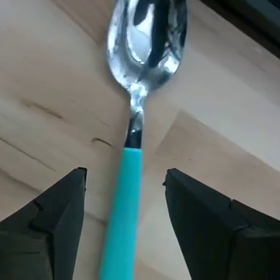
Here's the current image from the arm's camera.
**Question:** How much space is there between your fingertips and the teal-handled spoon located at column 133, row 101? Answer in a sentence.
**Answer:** I estimate 4.5 cm.

